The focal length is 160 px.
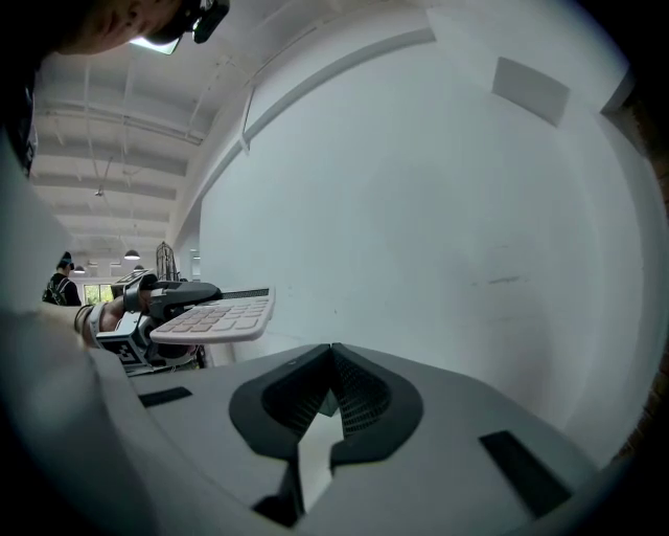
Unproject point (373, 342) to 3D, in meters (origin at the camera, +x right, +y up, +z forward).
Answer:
(0.125, -0.239, 0.465)

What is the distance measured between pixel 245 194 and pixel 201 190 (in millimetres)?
1129

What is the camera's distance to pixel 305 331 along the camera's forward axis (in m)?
0.612

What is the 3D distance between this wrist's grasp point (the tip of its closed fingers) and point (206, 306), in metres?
0.176

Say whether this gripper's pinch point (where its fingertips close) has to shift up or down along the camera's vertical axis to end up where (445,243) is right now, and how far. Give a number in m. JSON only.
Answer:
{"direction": "up", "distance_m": 0.117}

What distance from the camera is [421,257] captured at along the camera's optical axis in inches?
15.65

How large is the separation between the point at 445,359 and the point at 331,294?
410 millimetres

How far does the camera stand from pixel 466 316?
1.091 ft

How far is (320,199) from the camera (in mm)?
573

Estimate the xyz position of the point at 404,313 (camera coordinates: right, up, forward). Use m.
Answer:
(0.200, -0.132, 0.421)

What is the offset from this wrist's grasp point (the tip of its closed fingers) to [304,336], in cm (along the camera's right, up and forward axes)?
(-11.5, -23.2, 50.9)

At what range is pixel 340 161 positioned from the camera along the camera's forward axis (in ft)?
1.732

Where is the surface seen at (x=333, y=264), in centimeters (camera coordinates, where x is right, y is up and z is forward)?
(-0.1, 1.1, 54.2)

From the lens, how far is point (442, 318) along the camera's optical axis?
36.6 centimetres

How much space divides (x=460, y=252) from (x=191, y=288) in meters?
0.573

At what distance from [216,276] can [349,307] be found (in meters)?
1.186

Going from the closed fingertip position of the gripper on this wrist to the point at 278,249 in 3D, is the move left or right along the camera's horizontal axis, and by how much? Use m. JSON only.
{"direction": "left", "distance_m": 0.247}

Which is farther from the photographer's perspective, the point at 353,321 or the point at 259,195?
the point at 259,195

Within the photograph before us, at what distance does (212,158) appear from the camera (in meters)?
1.253

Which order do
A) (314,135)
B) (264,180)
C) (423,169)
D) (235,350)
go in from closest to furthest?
(423,169) → (314,135) → (264,180) → (235,350)

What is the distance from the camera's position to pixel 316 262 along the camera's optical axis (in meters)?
0.583

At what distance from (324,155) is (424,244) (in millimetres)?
518

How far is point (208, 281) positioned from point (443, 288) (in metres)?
1.723

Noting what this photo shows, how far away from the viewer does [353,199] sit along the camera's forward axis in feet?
1.648

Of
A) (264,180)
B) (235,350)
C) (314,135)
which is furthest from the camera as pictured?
(235,350)

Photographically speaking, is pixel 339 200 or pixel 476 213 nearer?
pixel 476 213

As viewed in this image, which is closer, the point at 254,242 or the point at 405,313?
the point at 405,313
